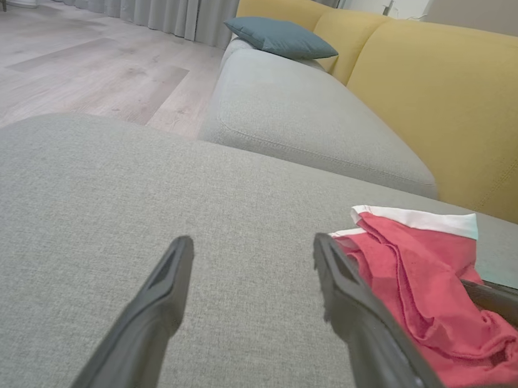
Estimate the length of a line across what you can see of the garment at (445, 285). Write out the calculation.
Actual size ≈ 16.5 cm
Opposite edges: (391, 208), (516, 385)
Apparent size = √((516 − 391)² + (385 − 208)²) = 217 px
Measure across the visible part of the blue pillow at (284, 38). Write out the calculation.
Actual size ≈ 64.6 cm
Opposite edges: (226, 22), (337, 53)
Apparent size = √((337 − 226)² + (53 − 22)²) = 115 px
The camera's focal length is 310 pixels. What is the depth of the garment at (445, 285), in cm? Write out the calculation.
Depth = focal length × actual size ÷ apparent size = 310 × 16.5 ÷ 217 = 23.6 cm
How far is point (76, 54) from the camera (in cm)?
181.1
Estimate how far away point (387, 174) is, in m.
0.655
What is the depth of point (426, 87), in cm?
90.3
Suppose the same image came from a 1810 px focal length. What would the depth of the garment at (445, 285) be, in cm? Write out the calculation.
Depth = focal length × actual size ÷ apparent size = 1810 × 16.5 ÷ 217 = 137.6 cm
